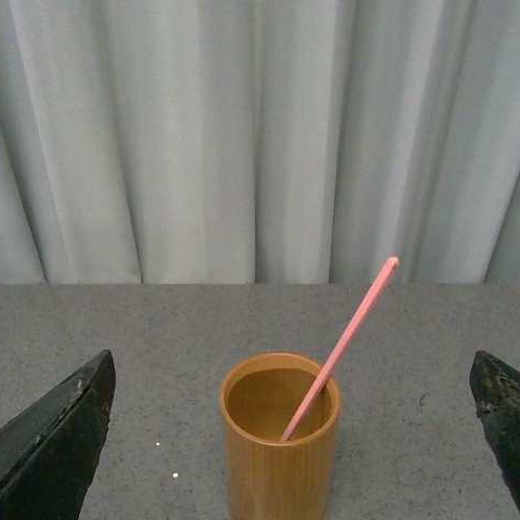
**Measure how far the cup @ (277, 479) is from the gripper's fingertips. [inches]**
8.3

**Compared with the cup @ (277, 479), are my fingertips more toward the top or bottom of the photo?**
top

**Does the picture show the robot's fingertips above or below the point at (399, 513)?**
above

